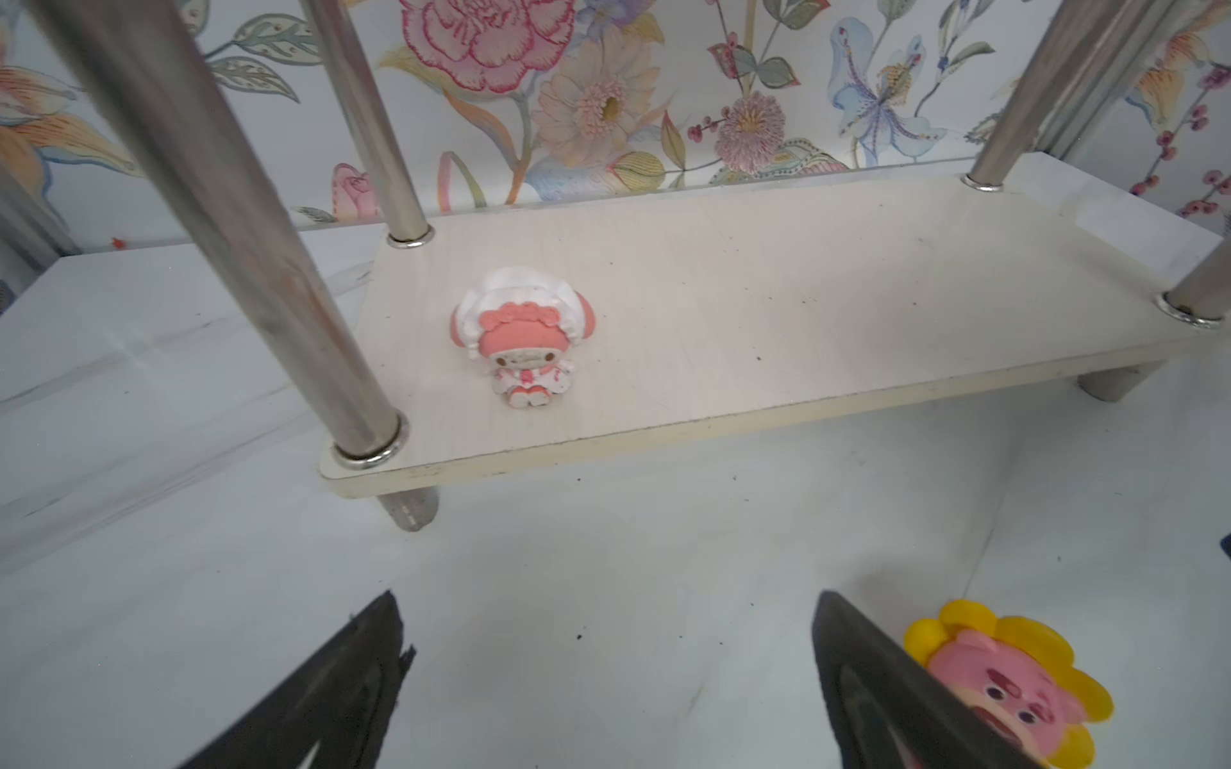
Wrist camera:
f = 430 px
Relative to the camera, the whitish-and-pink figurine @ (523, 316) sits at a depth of 167 mm.
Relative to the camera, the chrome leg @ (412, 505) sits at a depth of 222 mm.
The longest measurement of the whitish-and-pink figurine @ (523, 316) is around 63 mm.
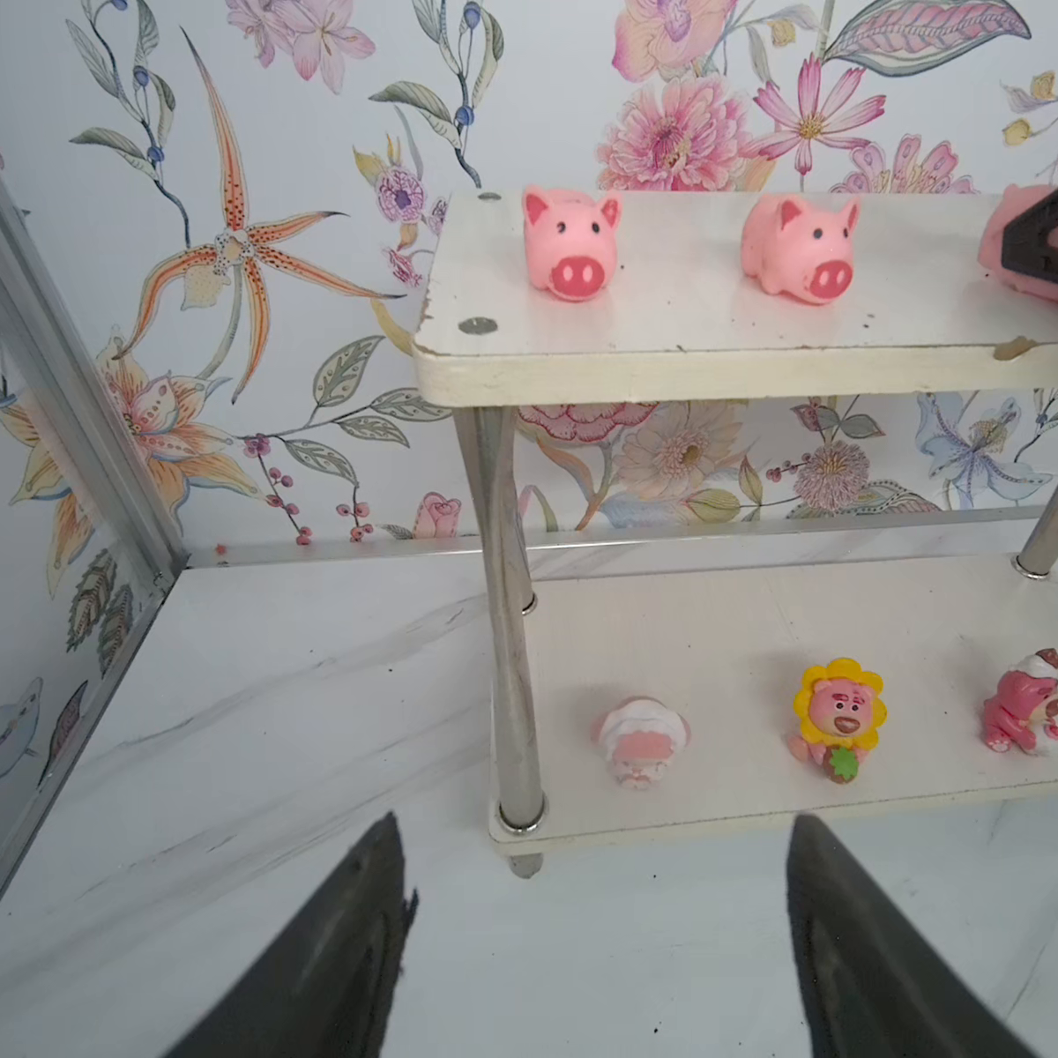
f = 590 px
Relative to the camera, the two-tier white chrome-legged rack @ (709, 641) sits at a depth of 459 mm.
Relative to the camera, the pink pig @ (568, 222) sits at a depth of 188 mm.
